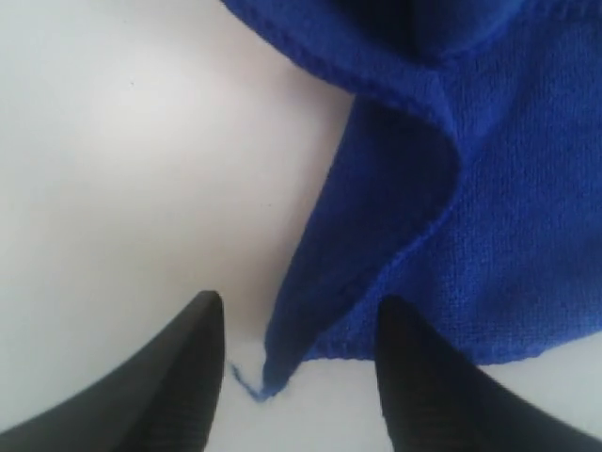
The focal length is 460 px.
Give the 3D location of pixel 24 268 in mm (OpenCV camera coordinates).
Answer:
(-95, 22, 162)

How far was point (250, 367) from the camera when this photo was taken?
147 millimetres

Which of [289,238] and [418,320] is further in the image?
[289,238]

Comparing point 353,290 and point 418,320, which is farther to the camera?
point 353,290

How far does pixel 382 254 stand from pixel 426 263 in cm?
1.3

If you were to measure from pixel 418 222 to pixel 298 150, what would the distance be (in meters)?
0.043

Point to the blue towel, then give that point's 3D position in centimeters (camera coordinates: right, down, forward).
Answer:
(489, 217), at (5.4, 0.3, 13.4)

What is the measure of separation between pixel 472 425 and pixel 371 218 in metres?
0.077

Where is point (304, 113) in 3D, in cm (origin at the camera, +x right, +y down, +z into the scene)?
(0.1, -2.9, 14.7)

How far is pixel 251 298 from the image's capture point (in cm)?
14.8

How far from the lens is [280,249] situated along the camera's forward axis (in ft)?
0.481

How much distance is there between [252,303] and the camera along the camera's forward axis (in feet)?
0.484

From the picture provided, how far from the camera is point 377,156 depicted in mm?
140

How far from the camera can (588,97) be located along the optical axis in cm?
13.0

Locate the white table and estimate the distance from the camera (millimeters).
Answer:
[114, 141], 158 millimeters

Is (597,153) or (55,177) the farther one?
(55,177)

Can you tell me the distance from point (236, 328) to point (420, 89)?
0.091 meters

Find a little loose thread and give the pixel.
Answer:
(246,381)

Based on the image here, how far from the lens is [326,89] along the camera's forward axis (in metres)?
0.146

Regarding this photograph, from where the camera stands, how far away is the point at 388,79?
0.127m
